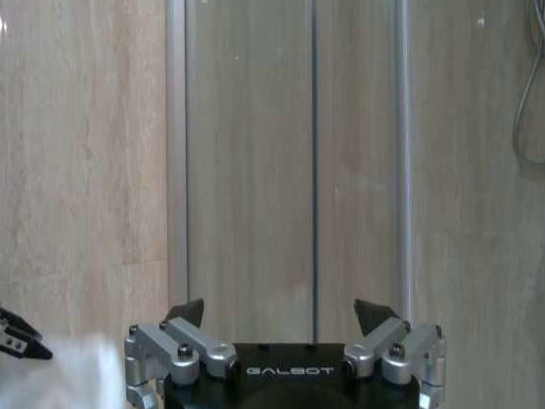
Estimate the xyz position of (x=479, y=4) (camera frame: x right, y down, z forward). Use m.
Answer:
(0.624, -0.452, 0.973)

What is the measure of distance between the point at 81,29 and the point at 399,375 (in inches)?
25.58

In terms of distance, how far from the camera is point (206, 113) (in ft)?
1.939

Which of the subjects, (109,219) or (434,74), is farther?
(434,74)

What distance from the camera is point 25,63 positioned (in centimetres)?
51.6

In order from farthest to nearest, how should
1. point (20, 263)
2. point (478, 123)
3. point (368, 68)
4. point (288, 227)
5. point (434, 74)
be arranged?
point (434, 74)
point (478, 123)
point (20, 263)
point (288, 227)
point (368, 68)

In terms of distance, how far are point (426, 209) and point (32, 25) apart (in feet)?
3.622

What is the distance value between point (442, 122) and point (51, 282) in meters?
1.107

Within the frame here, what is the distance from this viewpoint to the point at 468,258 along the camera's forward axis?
986 mm

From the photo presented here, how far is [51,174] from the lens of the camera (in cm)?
54.2

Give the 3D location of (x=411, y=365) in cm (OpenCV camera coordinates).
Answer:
(6.1, 5.3, 14.0)

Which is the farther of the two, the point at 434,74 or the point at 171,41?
the point at 434,74

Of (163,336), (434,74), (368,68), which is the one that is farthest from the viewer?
(434,74)

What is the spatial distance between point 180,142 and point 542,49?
948 millimetres

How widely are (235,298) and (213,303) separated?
79 millimetres

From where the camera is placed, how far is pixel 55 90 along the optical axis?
1.776ft

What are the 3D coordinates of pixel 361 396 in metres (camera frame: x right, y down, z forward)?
(0.036, 0.058, 0.128)

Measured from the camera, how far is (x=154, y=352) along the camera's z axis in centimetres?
14.1

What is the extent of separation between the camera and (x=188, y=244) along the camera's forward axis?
2.096 feet

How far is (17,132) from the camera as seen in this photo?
511mm

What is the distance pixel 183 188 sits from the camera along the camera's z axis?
0.637m

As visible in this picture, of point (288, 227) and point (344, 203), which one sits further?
point (288, 227)

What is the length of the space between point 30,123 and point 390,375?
61.6cm
